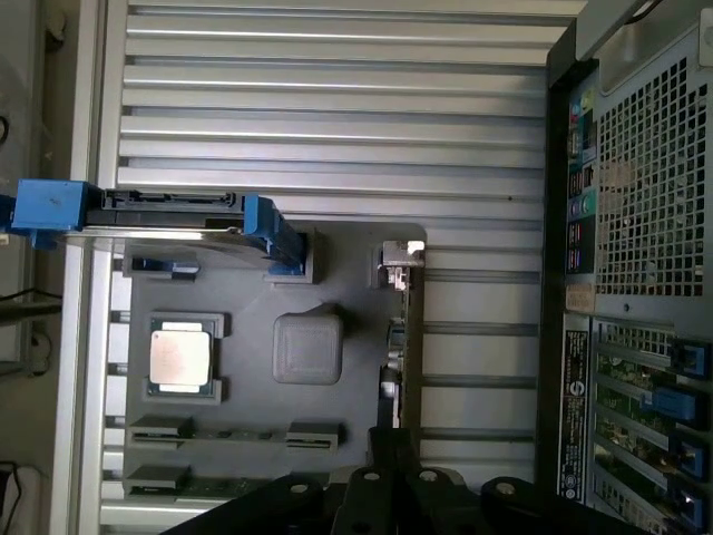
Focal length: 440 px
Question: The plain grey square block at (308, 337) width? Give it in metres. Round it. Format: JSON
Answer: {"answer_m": 0.03}

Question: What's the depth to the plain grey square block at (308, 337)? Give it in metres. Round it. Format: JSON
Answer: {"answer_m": 0.18}

